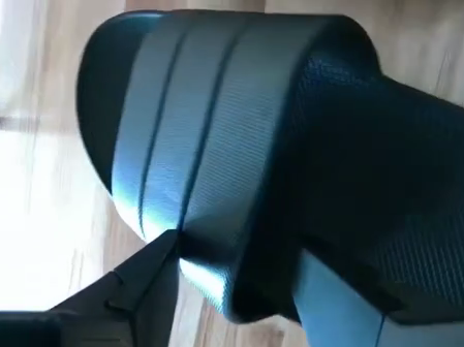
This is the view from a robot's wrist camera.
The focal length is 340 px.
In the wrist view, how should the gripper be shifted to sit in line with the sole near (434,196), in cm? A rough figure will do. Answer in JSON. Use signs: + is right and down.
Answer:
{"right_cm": 5, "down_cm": -2}
